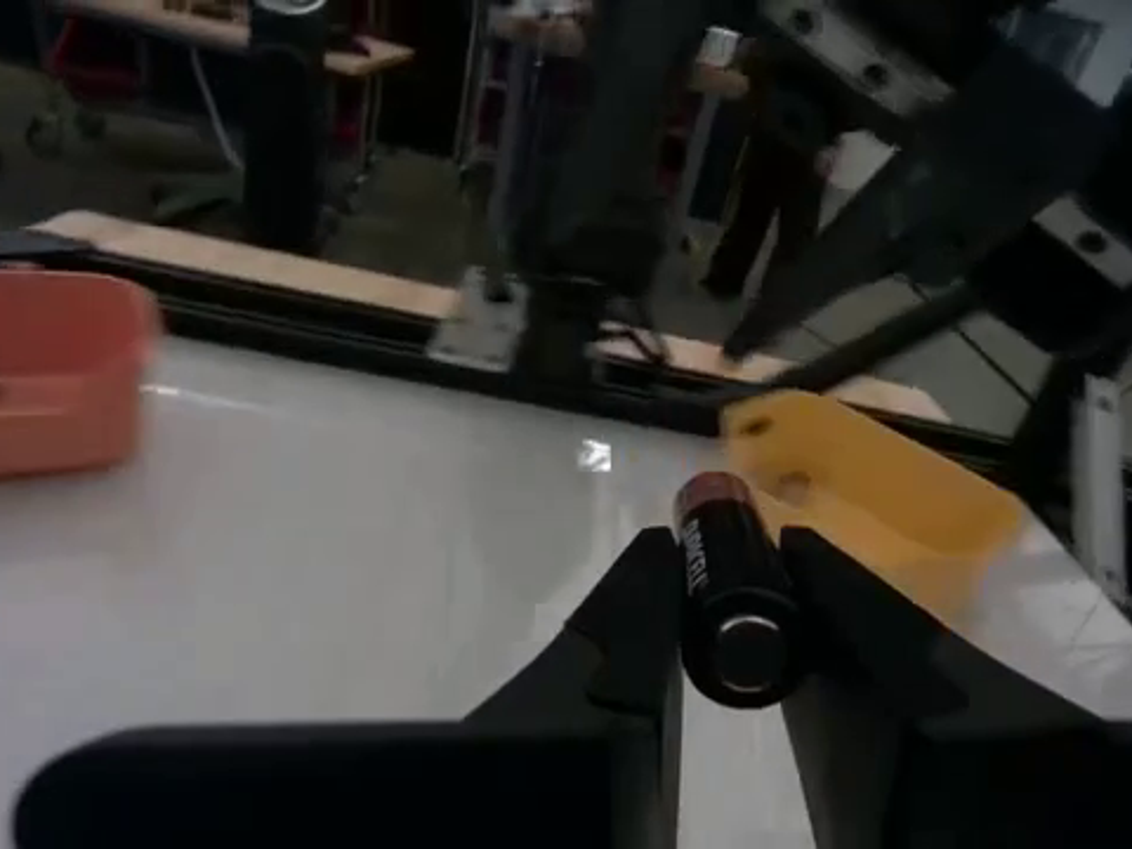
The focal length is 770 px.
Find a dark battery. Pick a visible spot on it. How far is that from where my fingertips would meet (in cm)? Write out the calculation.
Where the fingertips would meet: at (724, 565), depth ~ 11.0 cm
Dark battery: at (732, 600), depth ~ 8.2 cm
Forward = object depth - fingertip depth = 8.2 - 11.0 = -2.8 cm
Right of the fingertips ~ -0.2 cm
Down from the fingertips ~ -0.1 cm
Straight-line distance = sqrt(forward**2 + right**2 + down**2) = sqrt((-2.8)**2 + (-0.2)**2 + (-0.1)**2) = 2.8 cm
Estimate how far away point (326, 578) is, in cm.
33.3
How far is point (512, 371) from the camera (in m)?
0.504
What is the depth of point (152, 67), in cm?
262.6
